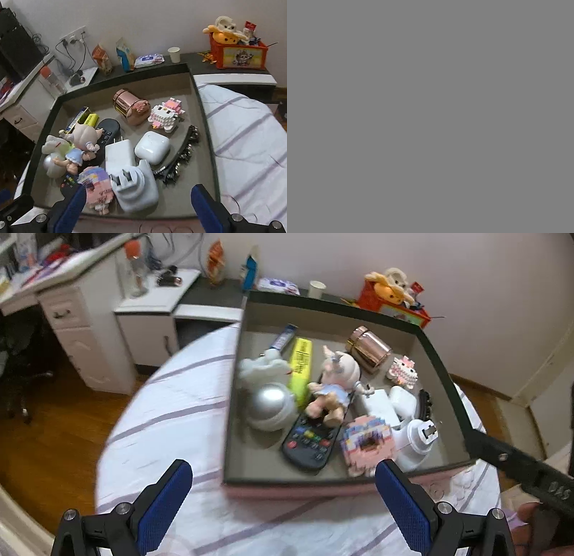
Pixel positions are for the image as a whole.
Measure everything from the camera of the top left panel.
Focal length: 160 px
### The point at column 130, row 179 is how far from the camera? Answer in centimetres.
About 15.0 cm.

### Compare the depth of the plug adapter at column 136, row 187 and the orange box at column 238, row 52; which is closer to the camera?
The plug adapter is nearer the lens.

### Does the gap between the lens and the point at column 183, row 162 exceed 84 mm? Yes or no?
yes

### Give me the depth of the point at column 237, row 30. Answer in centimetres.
The camera is 79.8 cm from the point at column 237, row 30.

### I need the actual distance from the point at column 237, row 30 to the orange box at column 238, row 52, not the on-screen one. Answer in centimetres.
The distance is about 26.3 cm.

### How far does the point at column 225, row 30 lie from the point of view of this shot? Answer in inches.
Estimated at 24.6 in.

